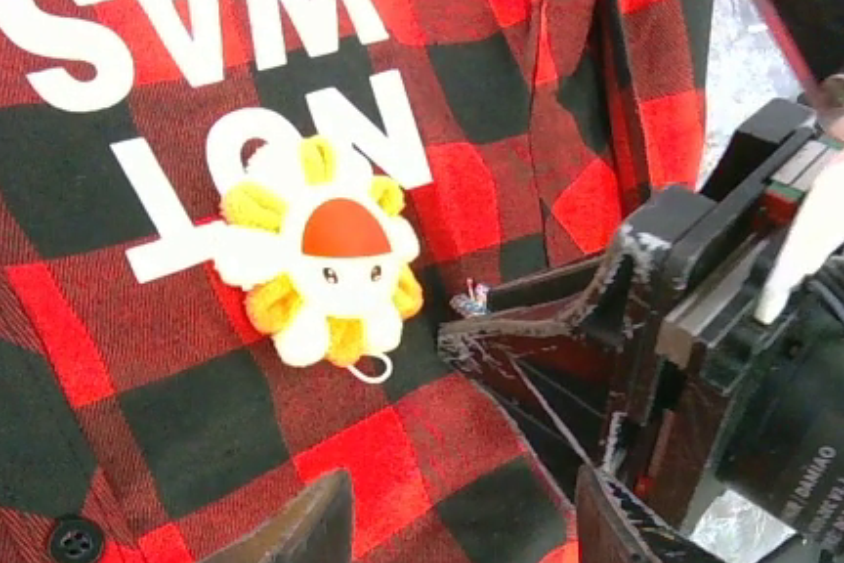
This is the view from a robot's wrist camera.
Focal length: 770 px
Query: If you cut the picture in two and binned the half without the part of the garment near 51,362, which half, left or right, did you bin?
Result: Right
Query: If the camera swivels sideways, in which direction, left or right, is the garment near 51,362 lost before it is ever centred?
Result: Right
